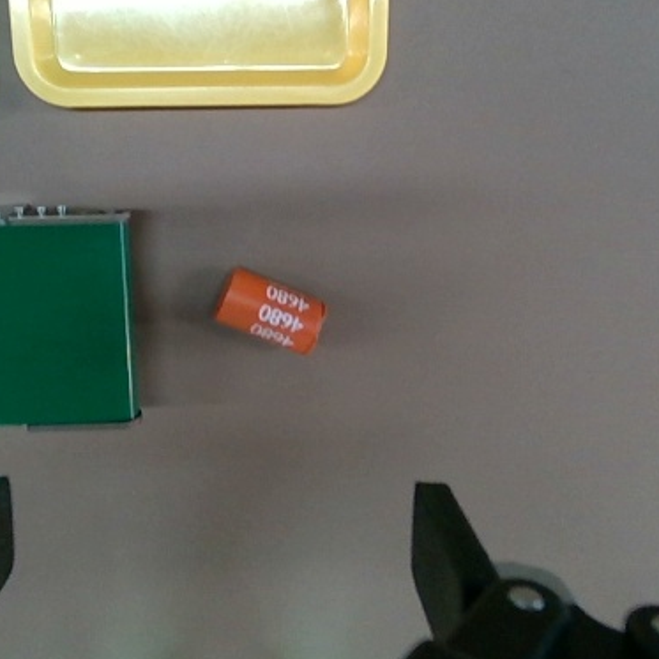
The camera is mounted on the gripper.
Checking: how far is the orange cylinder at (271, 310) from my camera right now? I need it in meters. around 0.521 meters
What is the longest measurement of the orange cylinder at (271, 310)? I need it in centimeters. around 8.1 centimeters
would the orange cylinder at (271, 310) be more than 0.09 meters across no
